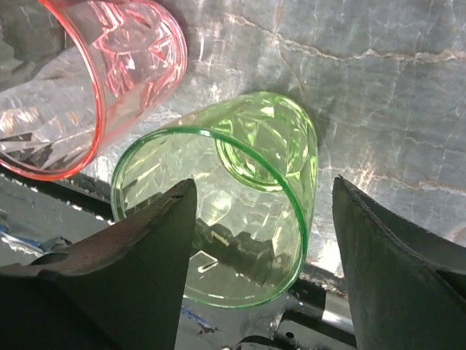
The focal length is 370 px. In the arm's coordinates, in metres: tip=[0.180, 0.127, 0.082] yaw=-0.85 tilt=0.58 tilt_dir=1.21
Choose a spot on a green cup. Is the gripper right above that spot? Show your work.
Green cup: pixel (239, 146)
Going straight down, the gripper lands at: (303, 126)
Gap right in the picture ≈ -0.004 m
Gap up in the picture ≈ 0.022 m (measured parallel to the ground, though from here the point appears below the landing spot)
Picture right, in the arm's axes = (cos(yaw), sin(yaw)) = (cos(-0.85), sin(-0.85)) = (0.660, -0.751)
Picture up, in the arm's axes = (-sin(yaw), cos(yaw)) = (0.751, 0.660)
Move = gap right × picture right + gap up × picture up = -0.004 × (0.660, -0.751) + 0.022 × (0.751, 0.660) = (0.014, 0.018) m
Target = tip + move = (0.180, 0.127) + (0.014, 0.018) = (0.194, 0.145) m
Length of the move = √(0.014² + 0.018²) = 0.023 m
Lined up (within 0.02 m)? 0.023 ≥ 0.02, so no
